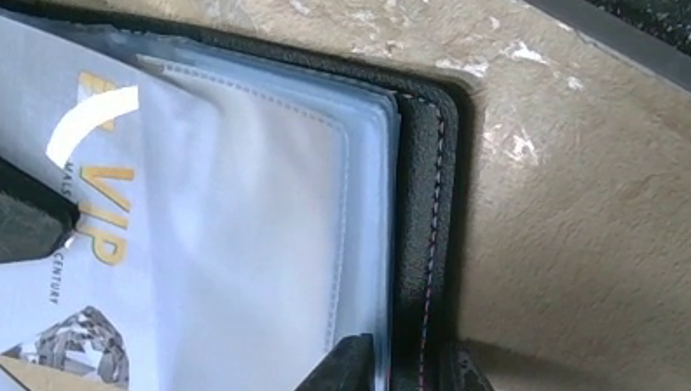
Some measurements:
Q1. Give me the range from the camera to pixel 128,116.
A1. Approximately 16.1cm

Q2. Give me the range from the camera to pixel 14,61.
A2. Approximately 16.7cm

Q3. Give me the range from the camera to pixel 210,313.
A3. Approximately 16.6cm

Q4. Give me the range from the camera to pixel 58,266.
A4. Approximately 17.9cm

Q5. Give me the range from the camera to pixel 686,14.
A5. Approximately 11.9cm

Q6. Give me the range from the camera to pixel 398,219.
A6. Approximately 13.8cm

Q7. At what distance from the camera does pixel 414,86 appear?
A7. Approximately 13.0cm

